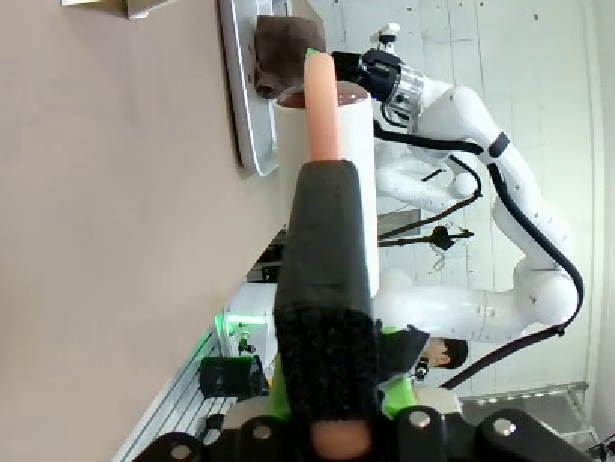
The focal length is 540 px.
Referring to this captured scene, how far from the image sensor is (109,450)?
0.394m

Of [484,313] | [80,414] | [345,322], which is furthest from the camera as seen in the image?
[484,313]

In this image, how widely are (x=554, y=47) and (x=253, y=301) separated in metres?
3.776

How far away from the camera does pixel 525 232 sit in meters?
0.917

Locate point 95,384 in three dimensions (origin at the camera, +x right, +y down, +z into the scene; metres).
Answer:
(-0.166, 0.119, 0.390)

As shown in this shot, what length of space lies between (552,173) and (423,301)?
11.532 ft

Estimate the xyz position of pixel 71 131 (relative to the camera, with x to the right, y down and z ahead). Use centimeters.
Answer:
(-18.2, -7.5, 38.6)

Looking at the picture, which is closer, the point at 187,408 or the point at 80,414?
the point at 80,414

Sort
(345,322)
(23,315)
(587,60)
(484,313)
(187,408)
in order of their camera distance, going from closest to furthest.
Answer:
(345,322) < (23,315) < (187,408) < (484,313) < (587,60)

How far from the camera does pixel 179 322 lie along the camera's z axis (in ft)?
1.857

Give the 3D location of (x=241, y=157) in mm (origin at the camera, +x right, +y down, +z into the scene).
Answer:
(-106, -117, 853)

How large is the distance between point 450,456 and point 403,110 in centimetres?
94.2

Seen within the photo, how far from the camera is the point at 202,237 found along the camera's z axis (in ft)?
2.174

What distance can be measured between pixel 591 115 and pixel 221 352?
389.6cm

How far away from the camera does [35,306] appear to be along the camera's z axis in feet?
1.079

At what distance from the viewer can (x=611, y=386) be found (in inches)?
143.91

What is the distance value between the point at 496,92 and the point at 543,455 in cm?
433.5

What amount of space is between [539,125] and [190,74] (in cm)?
392.8

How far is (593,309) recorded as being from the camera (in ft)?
13.580

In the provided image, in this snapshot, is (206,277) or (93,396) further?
(206,277)

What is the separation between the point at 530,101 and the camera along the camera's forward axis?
3.965 metres

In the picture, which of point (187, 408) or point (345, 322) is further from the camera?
point (187, 408)

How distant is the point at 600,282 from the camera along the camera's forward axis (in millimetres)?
4036
